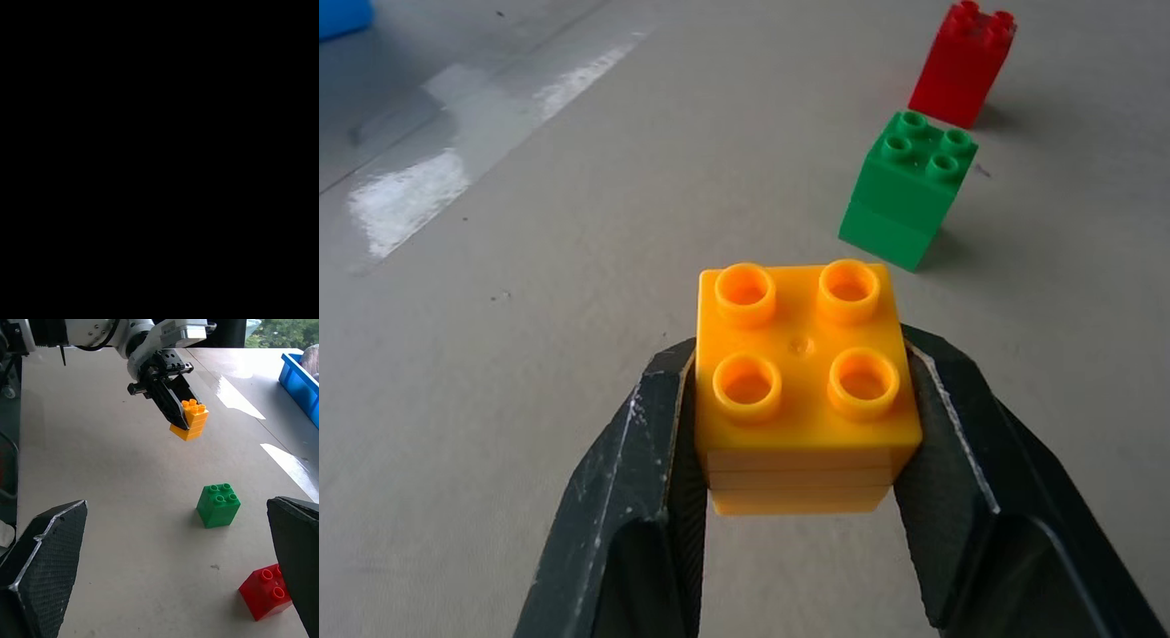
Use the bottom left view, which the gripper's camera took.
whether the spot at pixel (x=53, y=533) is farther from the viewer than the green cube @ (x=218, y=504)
No

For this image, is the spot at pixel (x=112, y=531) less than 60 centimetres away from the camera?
Yes

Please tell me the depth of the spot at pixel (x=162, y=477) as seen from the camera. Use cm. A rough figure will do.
Close to 32 centimetres.

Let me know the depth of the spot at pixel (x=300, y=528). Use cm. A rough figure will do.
I'd estimate 8 centimetres.

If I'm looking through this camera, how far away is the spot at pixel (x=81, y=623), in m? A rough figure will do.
Looks like 0.20 metres.

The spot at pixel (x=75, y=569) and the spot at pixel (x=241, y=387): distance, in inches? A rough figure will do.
That's roughly 21 inches.

